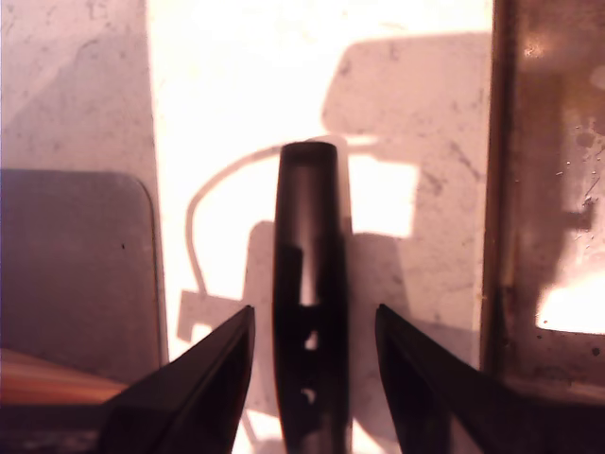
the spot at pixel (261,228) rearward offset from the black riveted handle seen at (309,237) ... 2.8 cm
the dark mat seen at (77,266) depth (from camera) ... 18.5 cm
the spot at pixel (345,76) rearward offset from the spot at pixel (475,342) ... 2.0 cm
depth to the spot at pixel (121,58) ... 18.3 cm
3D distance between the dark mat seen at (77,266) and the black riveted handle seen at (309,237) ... 11.9 cm
